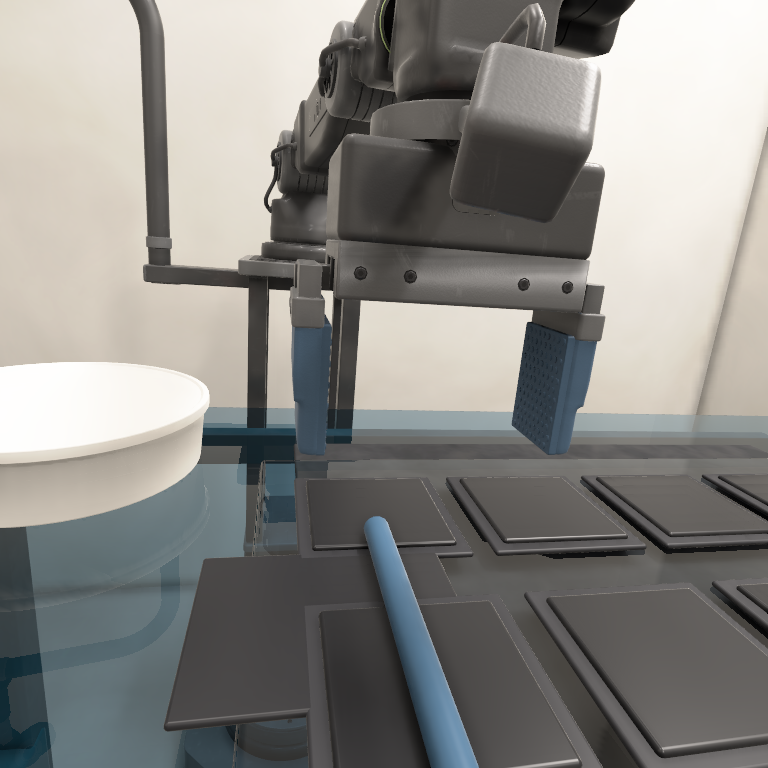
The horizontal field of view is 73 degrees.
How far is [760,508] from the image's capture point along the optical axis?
1.393ft

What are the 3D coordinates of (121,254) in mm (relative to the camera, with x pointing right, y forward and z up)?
(-593, 1172, 292)

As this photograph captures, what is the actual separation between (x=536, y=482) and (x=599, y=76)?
0.368 metres

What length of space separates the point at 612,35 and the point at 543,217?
0.159 metres

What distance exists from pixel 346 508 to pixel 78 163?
44.20 inches

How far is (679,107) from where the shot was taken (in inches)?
51.95

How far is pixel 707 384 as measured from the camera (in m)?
1.549

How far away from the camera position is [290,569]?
0.972 ft

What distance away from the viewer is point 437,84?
174 millimetres

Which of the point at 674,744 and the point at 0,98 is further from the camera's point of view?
the point at 0,98

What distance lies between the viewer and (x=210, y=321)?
1.247 meters

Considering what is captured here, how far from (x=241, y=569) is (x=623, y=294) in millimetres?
1405

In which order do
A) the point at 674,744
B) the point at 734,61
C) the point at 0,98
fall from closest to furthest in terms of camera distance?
the point at 674,744
the point at 0,98
the point at 734,61

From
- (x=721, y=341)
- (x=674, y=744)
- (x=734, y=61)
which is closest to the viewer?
(x=674, y=744)

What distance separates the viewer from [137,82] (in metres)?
1.089

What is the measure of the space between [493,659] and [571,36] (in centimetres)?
26.9

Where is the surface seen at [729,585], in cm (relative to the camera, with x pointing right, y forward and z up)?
(21.0, 31.5, -12.2)

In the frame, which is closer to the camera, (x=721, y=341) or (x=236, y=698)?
(x=236, y=698)

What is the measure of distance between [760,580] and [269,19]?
1281 millimetres

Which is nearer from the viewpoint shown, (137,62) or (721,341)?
(137,62)

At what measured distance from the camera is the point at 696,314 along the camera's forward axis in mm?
1493

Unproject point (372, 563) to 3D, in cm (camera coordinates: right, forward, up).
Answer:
(-0.7, 30.8, -10.7)

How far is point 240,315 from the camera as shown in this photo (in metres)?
1.257
